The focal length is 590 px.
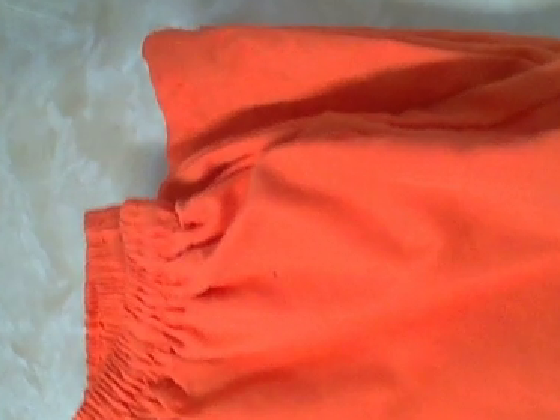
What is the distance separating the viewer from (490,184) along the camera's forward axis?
198 mm

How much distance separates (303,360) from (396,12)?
159 millimetres

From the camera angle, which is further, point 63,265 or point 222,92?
point 63,265

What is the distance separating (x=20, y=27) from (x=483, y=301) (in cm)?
39.8

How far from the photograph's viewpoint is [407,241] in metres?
0.219

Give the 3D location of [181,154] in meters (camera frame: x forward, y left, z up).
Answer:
(0.315, 0.053, 0.029)

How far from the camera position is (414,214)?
0.214 m

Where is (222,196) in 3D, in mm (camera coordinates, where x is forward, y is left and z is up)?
(265, 26, 6)

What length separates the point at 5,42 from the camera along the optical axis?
1.531 ft

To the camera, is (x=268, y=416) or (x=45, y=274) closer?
(x=268, y=416)

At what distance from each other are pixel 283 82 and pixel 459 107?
0.080 m

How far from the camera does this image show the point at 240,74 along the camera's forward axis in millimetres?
281

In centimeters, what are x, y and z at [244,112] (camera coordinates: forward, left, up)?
(28.7, 1.7, 4.6)

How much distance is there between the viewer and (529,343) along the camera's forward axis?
0.218 m

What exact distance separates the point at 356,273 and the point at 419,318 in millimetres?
30

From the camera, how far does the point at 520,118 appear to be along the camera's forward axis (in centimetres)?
21.1

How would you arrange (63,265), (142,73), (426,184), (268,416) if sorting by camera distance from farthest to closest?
1. (63,265)
2. (142,73)
3. (268,416)
4. (426,184)

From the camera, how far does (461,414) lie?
0.736 ft

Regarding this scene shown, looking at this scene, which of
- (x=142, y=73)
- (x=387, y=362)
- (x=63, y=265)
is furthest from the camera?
(x=63, y=265)

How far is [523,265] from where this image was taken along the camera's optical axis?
0.709 ft

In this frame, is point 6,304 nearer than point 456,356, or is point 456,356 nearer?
point 456,356

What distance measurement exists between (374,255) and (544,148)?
0.069 meters

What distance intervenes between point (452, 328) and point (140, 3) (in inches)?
10.70
